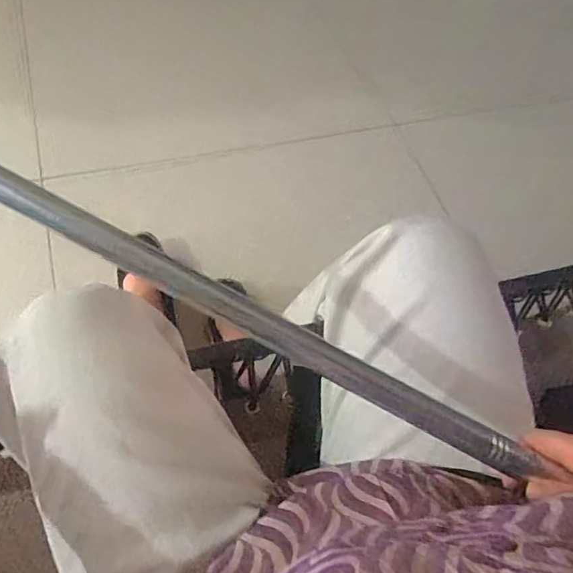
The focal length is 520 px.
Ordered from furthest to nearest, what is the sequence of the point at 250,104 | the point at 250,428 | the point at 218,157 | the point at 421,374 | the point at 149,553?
the point at 250,104 > the point at 218,157 > the point at 250,428 > the point at 421,374 > the point at 149,553

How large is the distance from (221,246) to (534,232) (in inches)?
26.76

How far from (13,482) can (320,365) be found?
1.132ft

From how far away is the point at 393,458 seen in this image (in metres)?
0.487

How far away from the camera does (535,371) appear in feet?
2.083

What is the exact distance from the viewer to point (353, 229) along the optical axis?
1.130 meters

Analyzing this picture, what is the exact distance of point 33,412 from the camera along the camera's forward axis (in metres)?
0.423

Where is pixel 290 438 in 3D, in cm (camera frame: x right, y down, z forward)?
(0.0, 16.3, 55.7)

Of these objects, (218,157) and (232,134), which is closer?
(218,157)

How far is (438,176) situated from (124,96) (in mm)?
903

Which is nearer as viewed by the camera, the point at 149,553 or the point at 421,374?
the point at 149,553

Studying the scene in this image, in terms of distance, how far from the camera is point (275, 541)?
384 millimetres

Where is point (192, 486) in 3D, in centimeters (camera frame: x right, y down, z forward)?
(-8.2, 17.0, 43.1)

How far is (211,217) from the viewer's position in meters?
1.021

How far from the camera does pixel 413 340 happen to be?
0.504 meters

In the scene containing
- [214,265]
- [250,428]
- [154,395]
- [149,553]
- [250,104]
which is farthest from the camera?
[250,104]

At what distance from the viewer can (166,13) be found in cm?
145.4

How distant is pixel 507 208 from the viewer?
3.948 feet

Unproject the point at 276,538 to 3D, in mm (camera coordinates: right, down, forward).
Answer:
(-10, 188, 386)

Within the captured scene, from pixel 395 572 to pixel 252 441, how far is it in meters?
0.320

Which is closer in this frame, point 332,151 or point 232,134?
point 332,151

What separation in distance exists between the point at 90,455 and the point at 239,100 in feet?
4.357

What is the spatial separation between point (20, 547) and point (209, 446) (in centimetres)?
22.5
